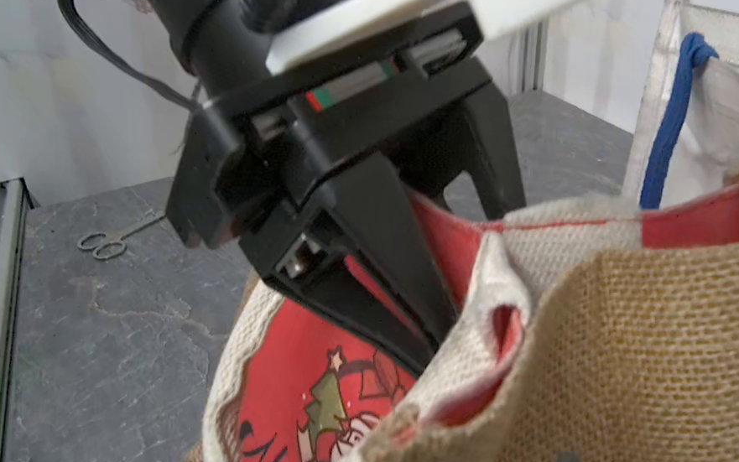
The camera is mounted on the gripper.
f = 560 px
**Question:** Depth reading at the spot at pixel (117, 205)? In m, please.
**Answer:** 0.660

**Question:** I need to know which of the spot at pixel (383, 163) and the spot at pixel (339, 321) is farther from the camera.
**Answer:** spot at pixel (339, 321)

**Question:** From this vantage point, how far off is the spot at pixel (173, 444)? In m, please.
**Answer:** 0.404

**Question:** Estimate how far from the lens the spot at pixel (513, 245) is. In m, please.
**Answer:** 0.136

